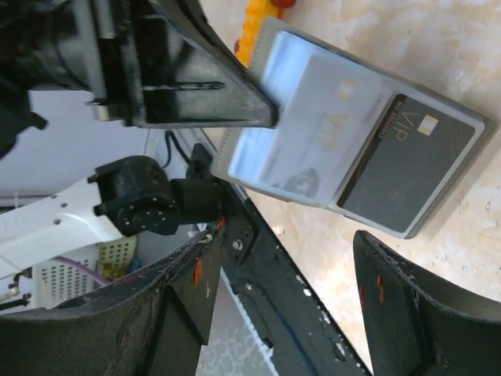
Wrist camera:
[request] Where along the depth axis is the dark credit card @ (420, 138), counting from the camera?
[reply] 209 mm
[request] Sideways distance, fingertips to the dark credit card @ (420, 138)?
[reply] 82 mm right
